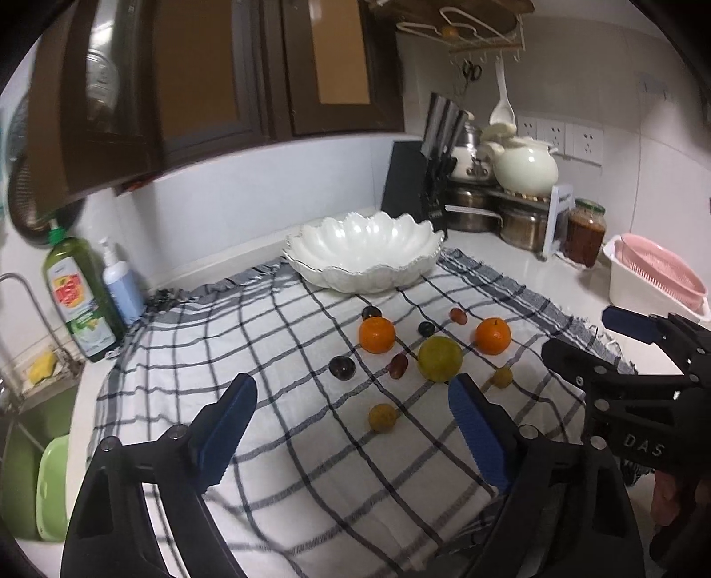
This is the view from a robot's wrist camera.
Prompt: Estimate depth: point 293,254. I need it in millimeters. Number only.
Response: 478

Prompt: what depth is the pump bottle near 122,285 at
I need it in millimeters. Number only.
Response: 361

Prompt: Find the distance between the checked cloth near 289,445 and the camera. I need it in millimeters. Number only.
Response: 229

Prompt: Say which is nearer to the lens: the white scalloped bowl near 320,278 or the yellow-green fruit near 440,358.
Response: yellow-green fruit

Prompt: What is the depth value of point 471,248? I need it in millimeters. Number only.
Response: 563

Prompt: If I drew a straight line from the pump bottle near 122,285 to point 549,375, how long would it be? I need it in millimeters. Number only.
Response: 664

